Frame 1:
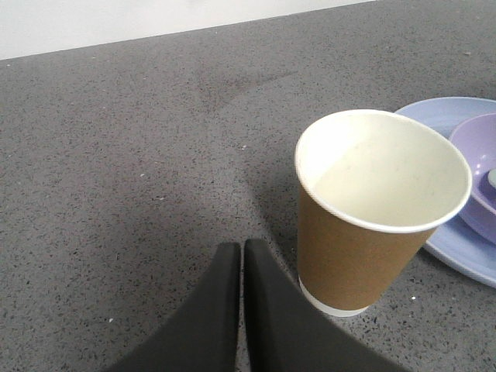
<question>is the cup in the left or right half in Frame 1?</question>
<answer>right</answer>
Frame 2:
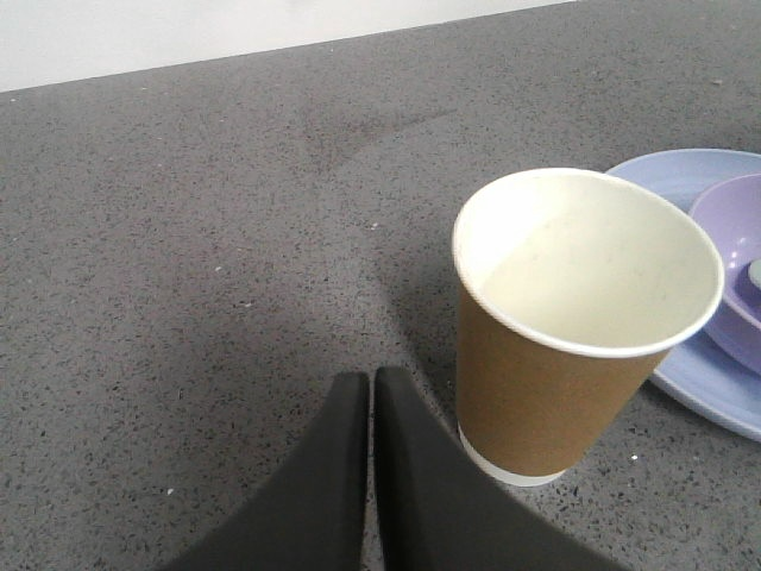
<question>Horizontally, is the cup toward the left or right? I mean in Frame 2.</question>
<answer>right</answer>
